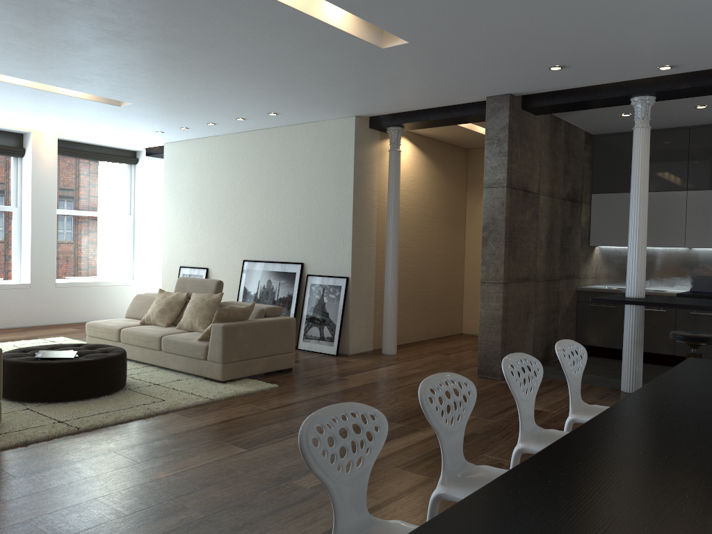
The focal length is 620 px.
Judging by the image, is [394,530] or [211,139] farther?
[211,139]

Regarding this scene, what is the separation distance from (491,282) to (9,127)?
24.5 feet

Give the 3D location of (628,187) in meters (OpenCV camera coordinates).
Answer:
(3.63, -1.06, 8.22)

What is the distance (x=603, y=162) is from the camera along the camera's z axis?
8.41 metres

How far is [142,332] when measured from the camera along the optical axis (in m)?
6.75

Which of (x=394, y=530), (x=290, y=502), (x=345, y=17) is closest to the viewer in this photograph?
(x=394, y=530)

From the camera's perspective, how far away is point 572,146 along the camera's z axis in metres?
7.89

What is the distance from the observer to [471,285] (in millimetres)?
9941

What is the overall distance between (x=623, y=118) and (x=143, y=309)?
20.7ft

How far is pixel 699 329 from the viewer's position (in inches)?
289

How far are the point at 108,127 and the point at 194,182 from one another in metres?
1.47

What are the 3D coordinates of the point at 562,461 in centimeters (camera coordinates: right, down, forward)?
(62, 58, 184)

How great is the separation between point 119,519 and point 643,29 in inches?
182

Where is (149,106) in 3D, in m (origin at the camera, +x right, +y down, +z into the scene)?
(-2.48, -1.94, 7.42)

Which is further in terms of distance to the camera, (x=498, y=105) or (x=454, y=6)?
(x=498, y=105)

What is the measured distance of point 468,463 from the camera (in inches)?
102

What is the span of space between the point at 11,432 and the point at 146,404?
105 centimetres

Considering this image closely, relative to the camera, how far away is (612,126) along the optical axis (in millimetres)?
7883

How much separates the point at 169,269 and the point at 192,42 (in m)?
5.66

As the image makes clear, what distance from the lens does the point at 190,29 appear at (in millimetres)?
4735

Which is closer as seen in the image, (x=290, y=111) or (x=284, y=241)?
(x=290, y=111)

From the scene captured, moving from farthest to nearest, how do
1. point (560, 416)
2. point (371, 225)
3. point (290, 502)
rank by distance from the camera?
point (371, 225) → point (560, 416) → point (290, 502)

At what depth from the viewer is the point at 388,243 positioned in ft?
25.8
